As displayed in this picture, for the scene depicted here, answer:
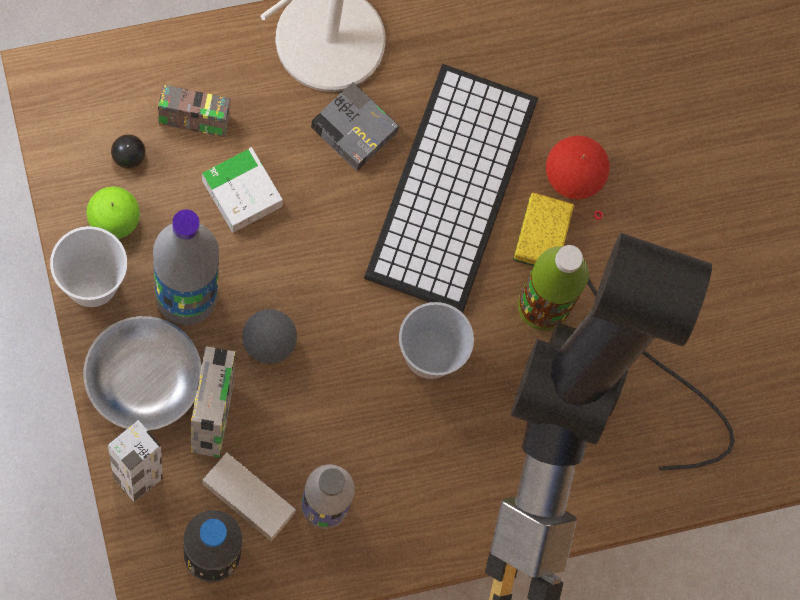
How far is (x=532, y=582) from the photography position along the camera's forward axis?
2506 mm

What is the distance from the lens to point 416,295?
290.2 cm

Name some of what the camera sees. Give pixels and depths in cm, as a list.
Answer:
- box [354, 126]: 293.6 cm
- bottle [327, 496]: 270.2 cm

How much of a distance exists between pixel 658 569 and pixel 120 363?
1.03 m

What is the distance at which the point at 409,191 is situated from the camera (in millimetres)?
2934

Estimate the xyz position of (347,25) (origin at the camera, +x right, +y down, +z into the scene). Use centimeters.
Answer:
(-6.7, -34.9, 298.7)

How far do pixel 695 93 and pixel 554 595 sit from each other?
0.80 meters

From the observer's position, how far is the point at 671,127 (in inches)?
118.20

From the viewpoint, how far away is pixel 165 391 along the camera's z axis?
112.22 inches

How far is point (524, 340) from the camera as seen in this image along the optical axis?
291.0 centimetres

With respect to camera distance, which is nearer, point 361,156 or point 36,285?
point 361,156

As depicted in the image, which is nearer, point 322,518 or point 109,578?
point 322,518

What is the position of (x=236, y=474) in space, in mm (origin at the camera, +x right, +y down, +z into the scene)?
(-195, 208, 2805)

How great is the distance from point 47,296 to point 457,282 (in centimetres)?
87.6

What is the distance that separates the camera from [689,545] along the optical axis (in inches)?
138.69

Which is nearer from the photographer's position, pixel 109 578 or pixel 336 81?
pixel 336 81

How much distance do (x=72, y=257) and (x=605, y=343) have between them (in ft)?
2.65

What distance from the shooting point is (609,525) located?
2.86 m
